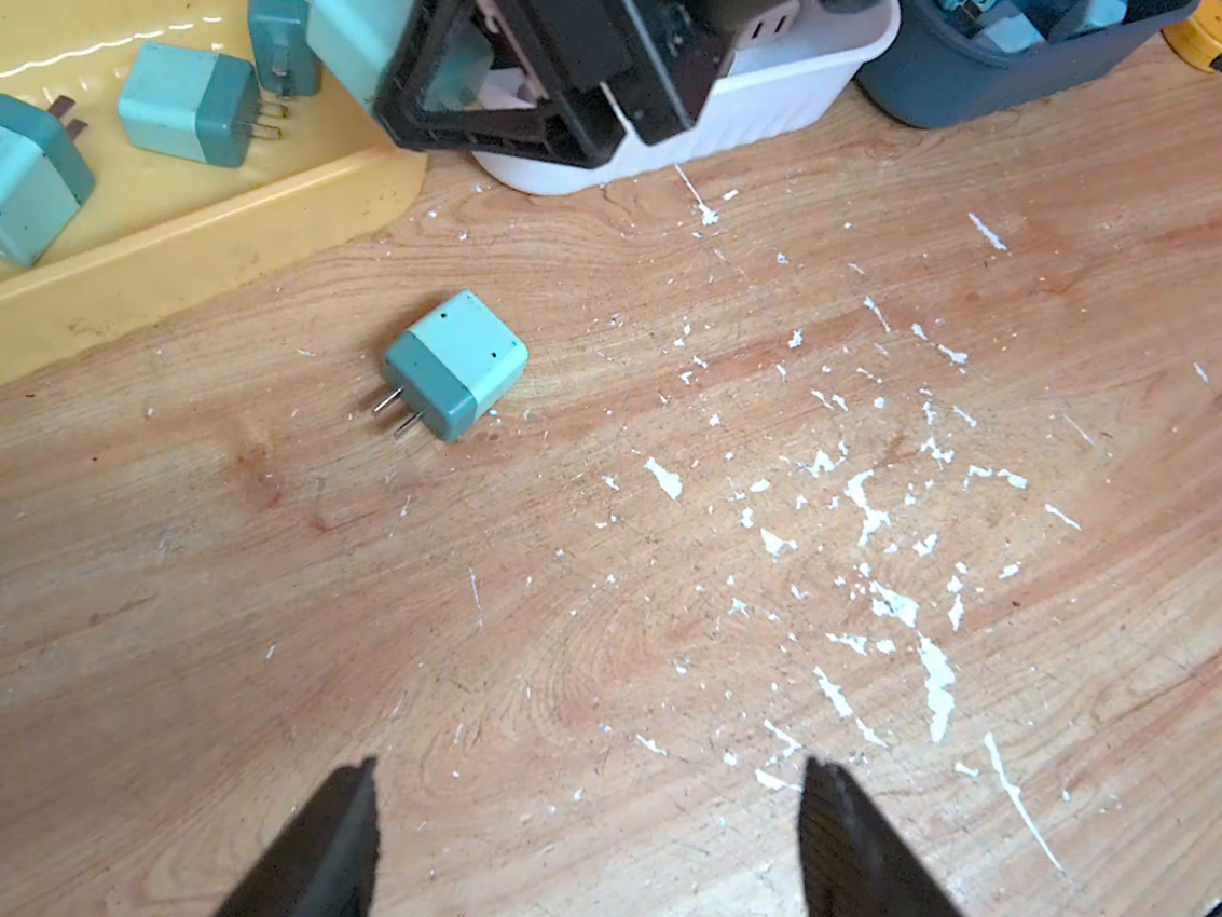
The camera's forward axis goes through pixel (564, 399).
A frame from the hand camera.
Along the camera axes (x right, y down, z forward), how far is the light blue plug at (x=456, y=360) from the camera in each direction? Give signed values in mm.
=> -49, -10, 289
